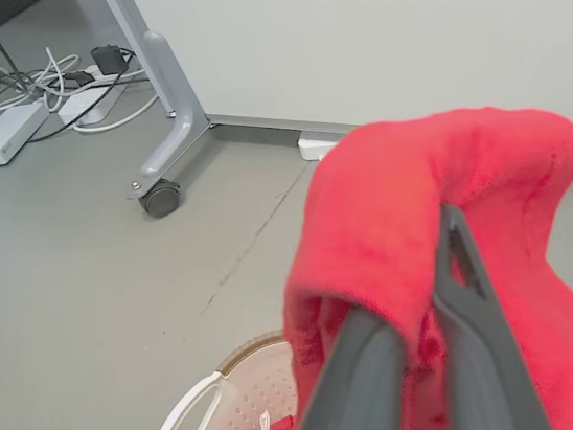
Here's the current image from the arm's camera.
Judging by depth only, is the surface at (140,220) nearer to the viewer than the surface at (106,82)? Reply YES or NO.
YES.
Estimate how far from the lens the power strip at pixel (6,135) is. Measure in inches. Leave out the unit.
48.9
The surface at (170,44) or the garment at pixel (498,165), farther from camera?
surface at (170,44)
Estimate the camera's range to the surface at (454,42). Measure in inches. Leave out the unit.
25.3
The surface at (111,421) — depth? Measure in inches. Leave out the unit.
27.5
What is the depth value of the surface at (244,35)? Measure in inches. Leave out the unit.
31.8
